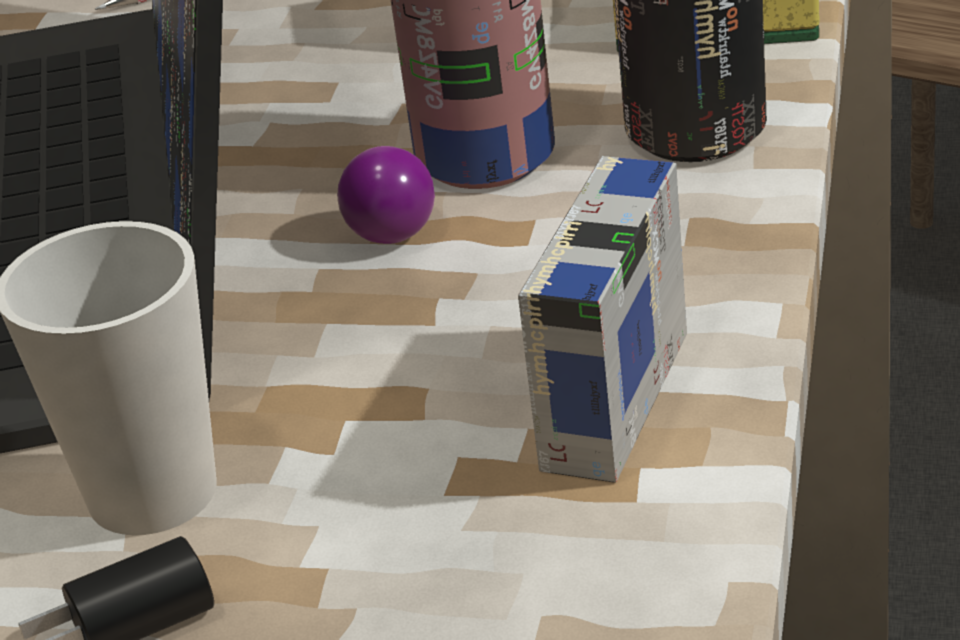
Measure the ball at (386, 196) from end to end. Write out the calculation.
Physical size ≈ 3.9 cm
Opposite edges: (364, 151), (407, 238)
Apparent size = √((407 - 364)² + (238 - 151)²) = 97 px
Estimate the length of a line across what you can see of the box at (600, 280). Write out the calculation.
Physical size ≈ 11.1 cm
Opposite edges: (593, 169), (613, 482)
Apparent size = √((613 - 593)² + (482 - 169)²) = 314 px
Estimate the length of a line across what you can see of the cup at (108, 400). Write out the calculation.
Physical size ≈ 10.6 cm
Opposite edges: (91, 225), (122, 533)
Apparent size = √((122 - 91)² + (533 - 225)²) = 310 px
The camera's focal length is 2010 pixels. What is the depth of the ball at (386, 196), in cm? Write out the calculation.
Depth = focal length · physical size / apparent size = 2010 · 3.9 / 97 = 80.8 cm
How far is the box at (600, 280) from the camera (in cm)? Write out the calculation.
Depth = focal length · physical size / apparent size = 2010 · 11.1 / 314 = 71.1 cm
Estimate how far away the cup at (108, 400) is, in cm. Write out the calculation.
Depth = focal length · physical size / apparent size = 2010 · 10.6 / 310 = 68.7 cm
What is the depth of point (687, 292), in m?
0.78
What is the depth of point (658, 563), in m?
0.65
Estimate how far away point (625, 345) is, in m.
0.68
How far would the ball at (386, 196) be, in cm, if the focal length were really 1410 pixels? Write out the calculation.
Depth = focal length · physical size / apparent size = 1410 · 3.9 / 97 = 56.7 cm
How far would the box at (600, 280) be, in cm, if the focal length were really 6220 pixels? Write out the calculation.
Depth = focal length · physical size / apparent size = 6220 · 11.1 / 314 = 219.9 cm
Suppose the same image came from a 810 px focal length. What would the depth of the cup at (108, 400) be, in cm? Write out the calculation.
Depth = focal length · physical size / apparent size = 810 · 10.6 / 310 = 27.7 cm
